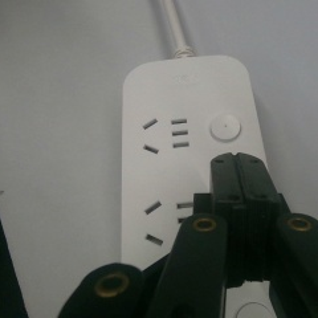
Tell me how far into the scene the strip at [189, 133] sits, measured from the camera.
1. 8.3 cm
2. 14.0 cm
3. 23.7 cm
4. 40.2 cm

2

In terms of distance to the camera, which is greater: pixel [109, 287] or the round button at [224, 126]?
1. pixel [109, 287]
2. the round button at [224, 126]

2

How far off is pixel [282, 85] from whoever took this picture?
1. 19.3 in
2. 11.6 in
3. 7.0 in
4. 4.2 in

3

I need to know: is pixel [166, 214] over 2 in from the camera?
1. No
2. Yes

2

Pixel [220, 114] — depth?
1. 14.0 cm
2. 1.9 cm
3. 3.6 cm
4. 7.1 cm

1

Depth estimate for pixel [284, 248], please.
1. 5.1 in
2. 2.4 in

2

